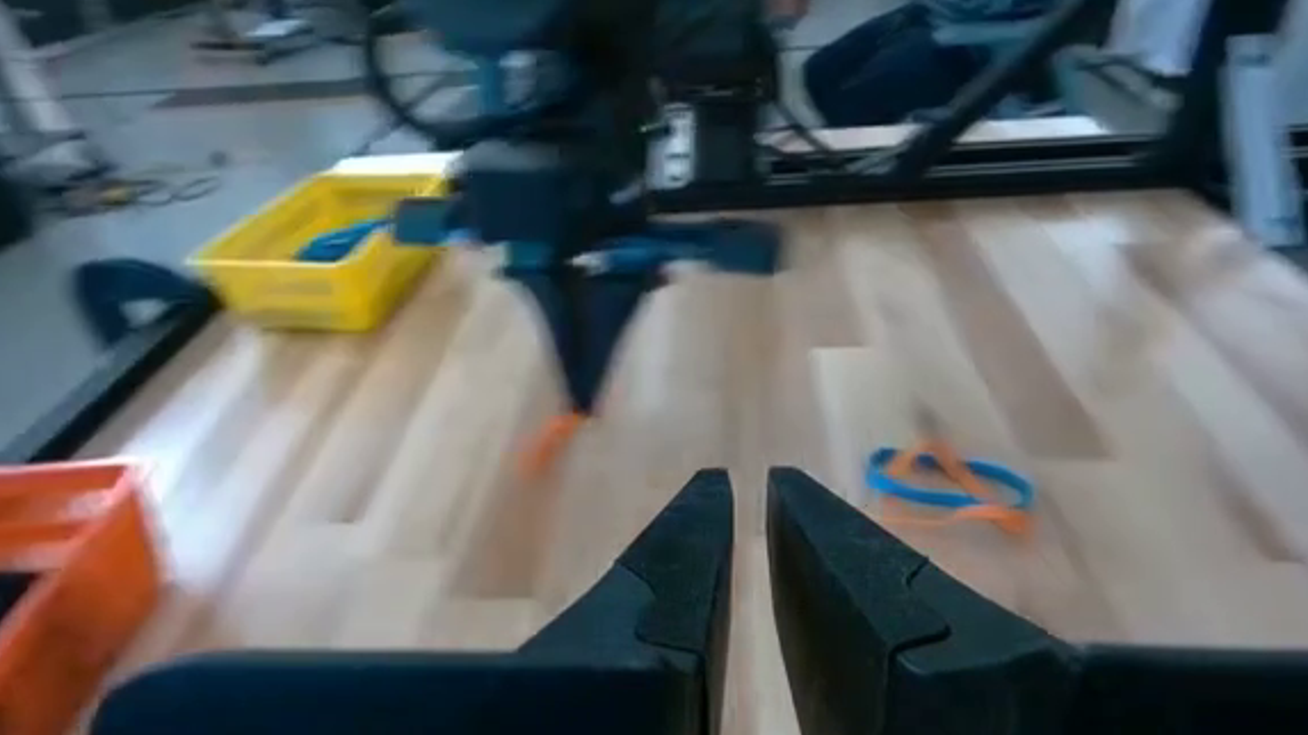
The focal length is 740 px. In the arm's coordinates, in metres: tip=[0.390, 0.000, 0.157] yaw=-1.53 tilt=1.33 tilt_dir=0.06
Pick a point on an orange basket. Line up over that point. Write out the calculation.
Orange basket: pixel (51, 528)
Spot straight below the gripper: below the image
Offset right in the image ≈ -0.294 m
Offset up in the image ≈ 0.144 m
Image right, in the arm's axes = (cos(yaw), sin(yaw)) = (cos(-1.53), sin(-1.53)) = (0.041, -0.999)
Image up, in the arm's axes = (-sin(yaw), cos(yaw)) = (0.999, 0.041)
Move = offset right × image right + offset up × image up = -0.294 × (0.041, -0.999) + 0.144 × (0.999, 0.041) = (0.132, 0.300) m
Target = tip + move = (0.390, 0.000) + (0.132, 0.300) = (0.522, 0.300) m
Distance to move = √(0.132² + 0.300²) = 0.328 m
Lined up before moving (within 0.02 m)? 0.328 ≥ 0.02, so no
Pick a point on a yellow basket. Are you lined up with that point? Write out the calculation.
Yellow basket: pixel (288, 293)
Spot straight below the gripper: below the image
Offset right in the image ≈ -0.274 m
Offset up in the image ≈ 0.336 m
Image right, in the arm's axes = (cos(yaw), sin(yaw)) = (cos(-1.53), sin(-1.53)) = (0.041, -0.999)
Image up, in the arm's axes = (-sin(yaw), cos(yaw)) = (0.999, 0.041)
Move = offset right × image right + offset up × image up = -0.274 × (0.041, -0.999) + 0.336 × (0.999, 0.041) = (0.324, 0.288) m
Target = tip + move = (0.390, 0.000) + (0.324, 0.288) = (0.714, 0.288) m
Distance to move = √(0.324² + 0.288²) = 0.433 m
Lined up (within 0.02 m)? 0.433 ≥ 0.02, so no
